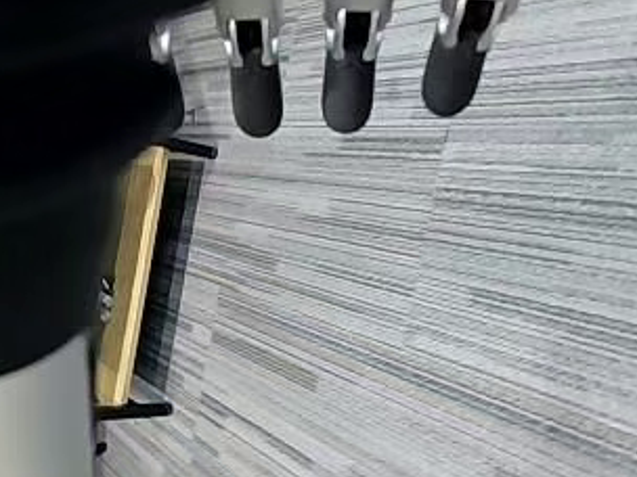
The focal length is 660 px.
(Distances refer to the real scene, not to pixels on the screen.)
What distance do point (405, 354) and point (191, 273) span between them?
554mm

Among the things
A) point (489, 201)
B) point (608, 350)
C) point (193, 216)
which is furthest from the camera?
point (193, 216)

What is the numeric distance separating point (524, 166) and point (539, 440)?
30.1 centimetres

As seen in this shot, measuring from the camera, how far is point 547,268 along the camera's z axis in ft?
2.477

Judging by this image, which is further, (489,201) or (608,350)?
(489,201)

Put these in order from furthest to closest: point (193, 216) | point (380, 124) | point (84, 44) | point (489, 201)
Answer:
point (193, 216), point (380, 124), point (489, 201), point (84, 44)

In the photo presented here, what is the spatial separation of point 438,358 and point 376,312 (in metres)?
0.118

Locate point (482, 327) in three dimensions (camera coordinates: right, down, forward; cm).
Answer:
(18.8, 10.5, 80.2)

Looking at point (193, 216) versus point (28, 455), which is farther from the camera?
point (193, 216)

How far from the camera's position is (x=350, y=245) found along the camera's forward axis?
97.7 centimetres

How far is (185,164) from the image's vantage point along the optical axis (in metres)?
1.366

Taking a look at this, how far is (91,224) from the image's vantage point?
0.200 feet

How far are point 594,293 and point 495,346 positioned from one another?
124 millimetres

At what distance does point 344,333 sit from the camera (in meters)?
0.958

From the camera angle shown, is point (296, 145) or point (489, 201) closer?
point (489, 201)

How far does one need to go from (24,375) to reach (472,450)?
31.11 inches

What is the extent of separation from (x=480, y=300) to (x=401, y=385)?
0.518ft

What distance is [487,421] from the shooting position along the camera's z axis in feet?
2.554

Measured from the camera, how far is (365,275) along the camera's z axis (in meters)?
0.946

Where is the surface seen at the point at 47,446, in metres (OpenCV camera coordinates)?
(-0.027, 0.021, 0.063)

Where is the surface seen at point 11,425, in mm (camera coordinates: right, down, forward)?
(-29, 18, 59)

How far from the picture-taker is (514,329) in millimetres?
771

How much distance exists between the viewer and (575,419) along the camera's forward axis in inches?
27.95
